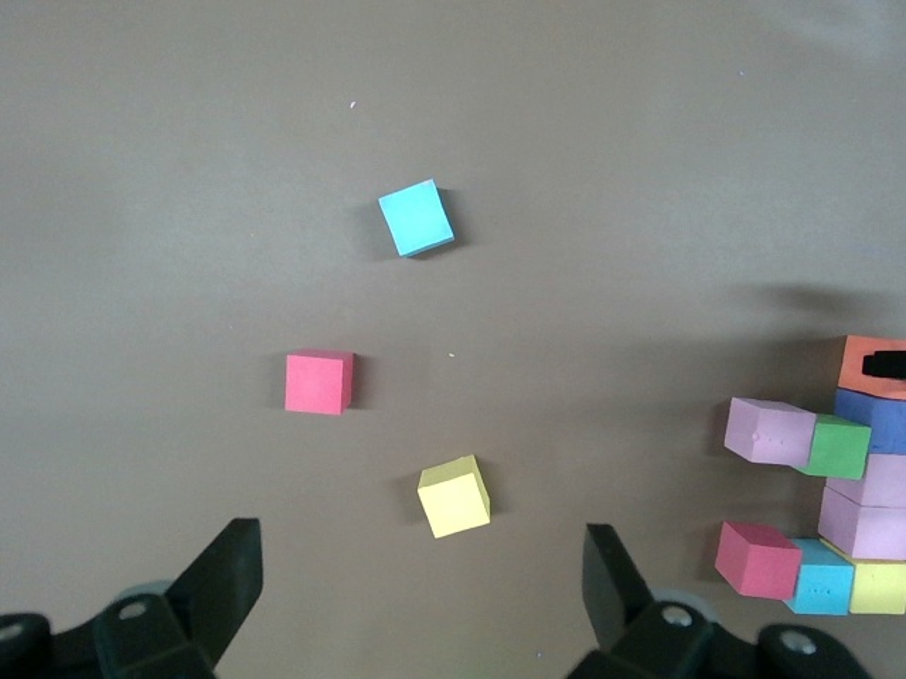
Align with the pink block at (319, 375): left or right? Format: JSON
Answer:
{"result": "left"}
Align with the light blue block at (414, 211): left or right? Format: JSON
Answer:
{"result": "left"}
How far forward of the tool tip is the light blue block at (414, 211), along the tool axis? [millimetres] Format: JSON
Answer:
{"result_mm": 402}
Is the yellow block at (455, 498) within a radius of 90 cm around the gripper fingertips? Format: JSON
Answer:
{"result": true}
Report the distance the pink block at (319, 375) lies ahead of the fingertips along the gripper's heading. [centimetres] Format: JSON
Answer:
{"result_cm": 40.6}
